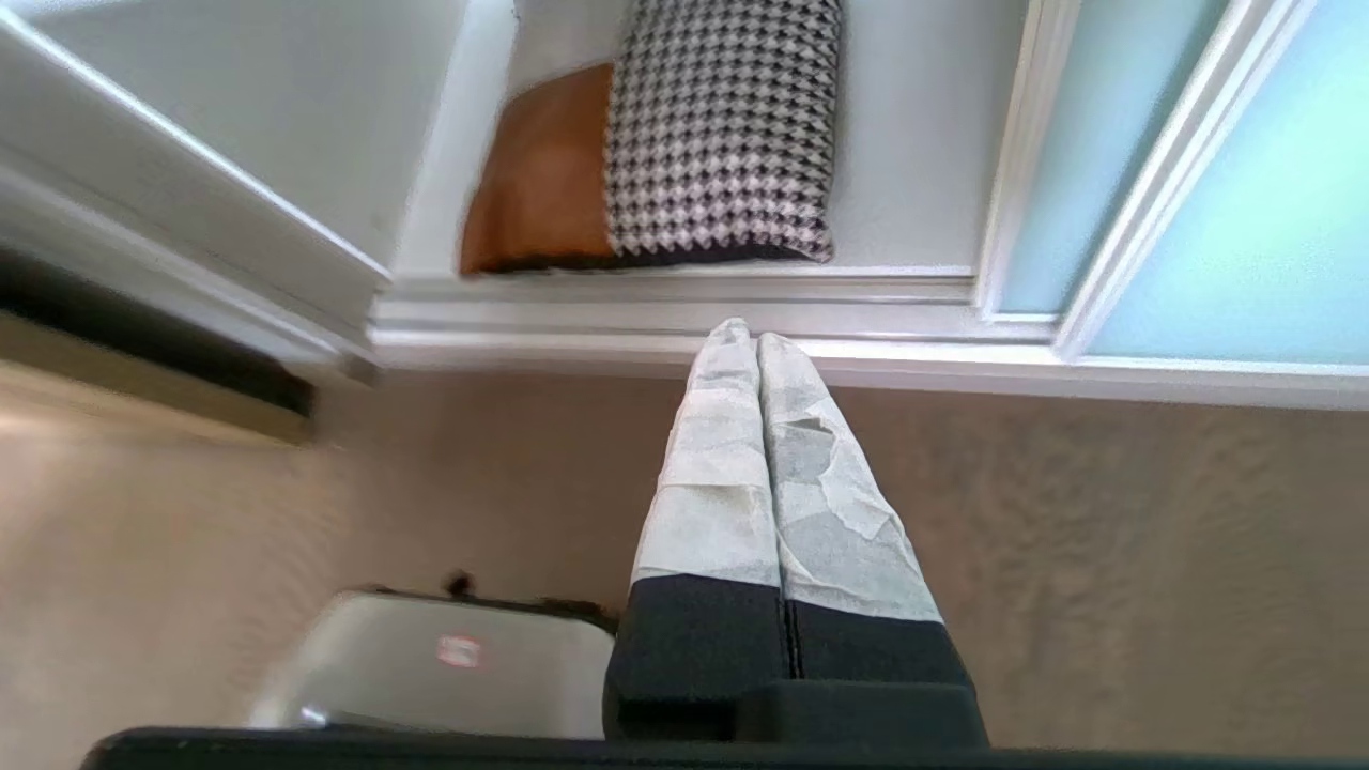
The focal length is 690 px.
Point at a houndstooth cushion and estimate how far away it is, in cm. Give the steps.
Pixel: (724, 67)
Edge pixels: (608, 131), (832, 131)
Apparent size = 832 - 608 = 224 px
Actual size ≈ 23.0 cm
Depth = focal length * actual size / apparent size = 690 * 23.0 / 224 = 70.8 cm
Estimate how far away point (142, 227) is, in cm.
64.2
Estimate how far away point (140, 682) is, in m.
0.92
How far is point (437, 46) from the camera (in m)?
0.97
